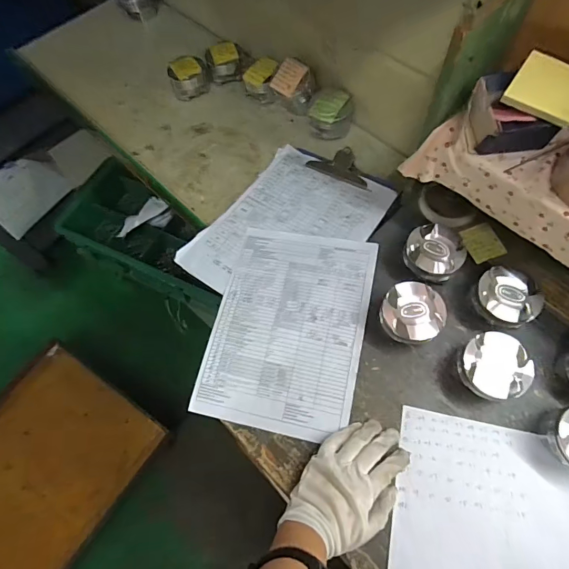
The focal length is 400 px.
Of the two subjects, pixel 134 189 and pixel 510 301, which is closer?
pixel 510 301

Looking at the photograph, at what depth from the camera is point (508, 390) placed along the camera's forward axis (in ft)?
1.532

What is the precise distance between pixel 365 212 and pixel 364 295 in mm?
150

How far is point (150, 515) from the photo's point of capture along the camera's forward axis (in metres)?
1.155

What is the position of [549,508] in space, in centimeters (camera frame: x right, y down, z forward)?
(30.6, 25.9, 45.7)

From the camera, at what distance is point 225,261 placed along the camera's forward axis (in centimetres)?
62.5

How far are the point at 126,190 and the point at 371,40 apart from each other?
62.5 centimetres

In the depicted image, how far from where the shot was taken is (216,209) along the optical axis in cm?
69.7

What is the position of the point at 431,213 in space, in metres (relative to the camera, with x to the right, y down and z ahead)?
(0.227, -0.110, 0.611)

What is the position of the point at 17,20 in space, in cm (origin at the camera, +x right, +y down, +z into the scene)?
(-72.1, -71.3, 106.9)

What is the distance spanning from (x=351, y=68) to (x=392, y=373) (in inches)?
20.66

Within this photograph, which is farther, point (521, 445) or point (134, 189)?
point (134, 189)

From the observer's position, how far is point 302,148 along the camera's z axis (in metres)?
0.727

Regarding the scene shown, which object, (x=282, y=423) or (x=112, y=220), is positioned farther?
(x=112, y=220)

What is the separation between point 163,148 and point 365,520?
70.0 cm

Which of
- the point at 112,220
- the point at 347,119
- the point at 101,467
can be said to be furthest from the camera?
the point at 101,467

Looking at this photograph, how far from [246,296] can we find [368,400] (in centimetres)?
22.5

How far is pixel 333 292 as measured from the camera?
0.578 metres

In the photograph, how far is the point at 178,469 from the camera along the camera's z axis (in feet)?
3.963

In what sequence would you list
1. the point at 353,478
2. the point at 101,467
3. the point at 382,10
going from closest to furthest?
the point at 353,478 → the point at 382,10 → the point at 101,467

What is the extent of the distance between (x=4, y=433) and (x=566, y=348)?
137.8cm

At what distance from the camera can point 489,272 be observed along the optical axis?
52.6 centimetres

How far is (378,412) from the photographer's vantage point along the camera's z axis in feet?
1.698
